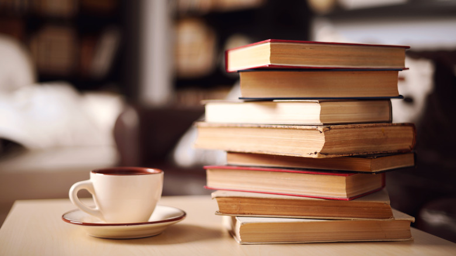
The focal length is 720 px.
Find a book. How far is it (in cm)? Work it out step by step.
Position in the image: (307, 139)
Edge pixels: (196, 137), (414, 139)
Size in pixels = sqrt((414 - 196)^2 + (139 - 137)^2) = 218 px
Physical size: about 24.9 cm
Distance = focal length * physical size / size in pixels = 720 * 24.9 / 218 = 82.2 cm
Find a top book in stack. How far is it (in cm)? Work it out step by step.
Position in the image: (316, 69)
Edge pixels: (227, 69), (402, 69)
Size in pixels = 402 - 227 = 175 px
Physical size: about 20.2 cm
Distance = focal length * physical size / size in pixels = 720 * 20.2 / 175 = 83.1 cm
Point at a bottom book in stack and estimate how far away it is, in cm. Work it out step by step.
Position in the image: (310, 219)
Edge pixels: (217, 214), (412, 221)
Size in pixels = sqrt((412 - 217)^2 + (221 - 214)^2) = 195 px
Physical size: about 21.7 cm
Distance = focal length * physical size / size in pixels = 720 * 21.7 / 195 = 80.1 cm
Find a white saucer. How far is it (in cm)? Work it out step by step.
Position in the image: (126, 228)
Edge pixels: (63, 220), (185, 217)
Size in pixels = sqrt((185 - 63)^2 + (220 - 217)^2) = 122 px
Physical size: about 13.6 cm
Distance = focal length * physical size / size in pixels = 720 * 13.6 / 122 = 80.3 cm
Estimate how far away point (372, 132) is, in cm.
82.2
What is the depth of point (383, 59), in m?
0.837
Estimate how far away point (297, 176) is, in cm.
81.6
